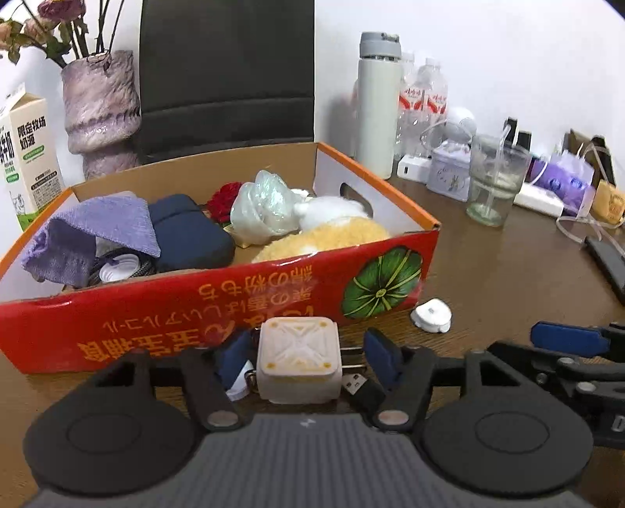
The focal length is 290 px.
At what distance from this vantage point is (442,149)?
396 millimetres

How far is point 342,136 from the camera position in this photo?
1.720 ft

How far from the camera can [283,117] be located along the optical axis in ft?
1.241

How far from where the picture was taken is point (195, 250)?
21.8 cm

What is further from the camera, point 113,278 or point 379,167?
point 379,167

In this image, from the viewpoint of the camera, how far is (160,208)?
10.47 inches

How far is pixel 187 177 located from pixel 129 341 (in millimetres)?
222

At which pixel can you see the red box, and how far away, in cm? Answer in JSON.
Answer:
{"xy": [218, 308], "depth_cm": 14.5}

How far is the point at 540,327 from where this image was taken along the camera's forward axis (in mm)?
144

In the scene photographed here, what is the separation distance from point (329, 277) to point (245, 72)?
33.2 centimetres

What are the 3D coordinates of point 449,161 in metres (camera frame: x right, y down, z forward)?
(0.203, -0.143, 0.368)

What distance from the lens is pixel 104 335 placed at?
13.2 cm

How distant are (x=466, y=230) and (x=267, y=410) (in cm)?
29.5

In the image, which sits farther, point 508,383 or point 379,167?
point 379,167

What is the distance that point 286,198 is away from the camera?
24.2cm

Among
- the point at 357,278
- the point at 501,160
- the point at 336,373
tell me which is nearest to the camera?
the point at 336,373

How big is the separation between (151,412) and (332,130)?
54.4 centimetres

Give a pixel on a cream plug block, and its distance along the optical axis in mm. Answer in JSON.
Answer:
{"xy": [297, 359], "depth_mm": 137}

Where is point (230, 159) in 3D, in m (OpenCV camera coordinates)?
(-0.090, -0.116, 0.313)
